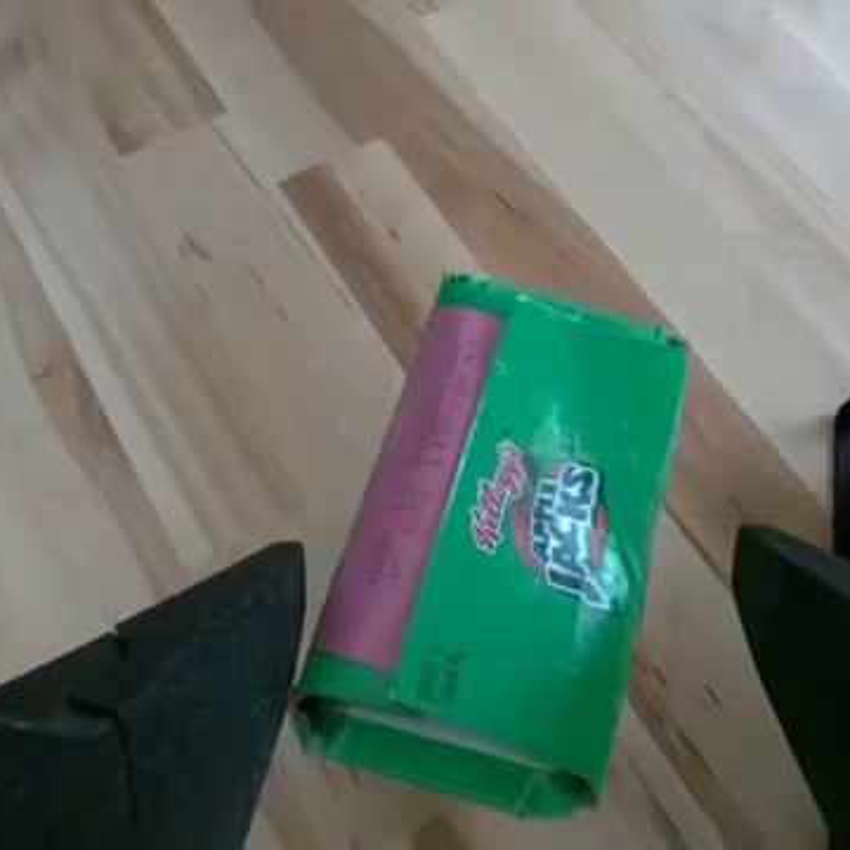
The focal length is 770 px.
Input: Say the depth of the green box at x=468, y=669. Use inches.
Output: 4 in
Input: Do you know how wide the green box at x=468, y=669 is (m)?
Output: 0.04 m
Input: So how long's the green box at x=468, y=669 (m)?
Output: 0.07 m
